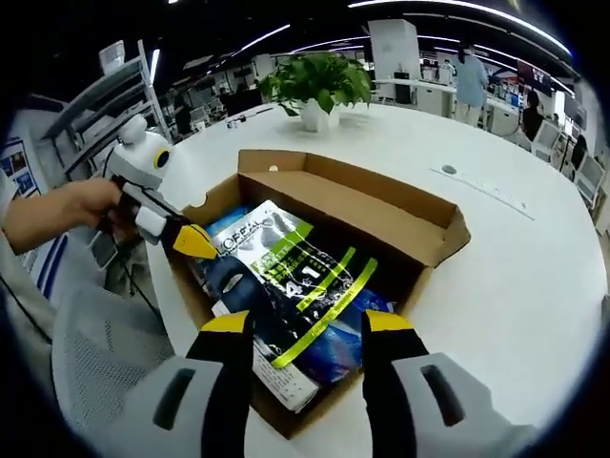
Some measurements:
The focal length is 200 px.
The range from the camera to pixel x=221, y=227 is 0.290 m.
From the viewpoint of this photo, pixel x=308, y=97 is 0.533 m away.
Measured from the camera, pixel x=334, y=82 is 0.487 m away.
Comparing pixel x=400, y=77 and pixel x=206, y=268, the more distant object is pixel x=400, y=77.
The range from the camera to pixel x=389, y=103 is 3.513 m.
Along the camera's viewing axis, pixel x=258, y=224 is 0.223 m out.
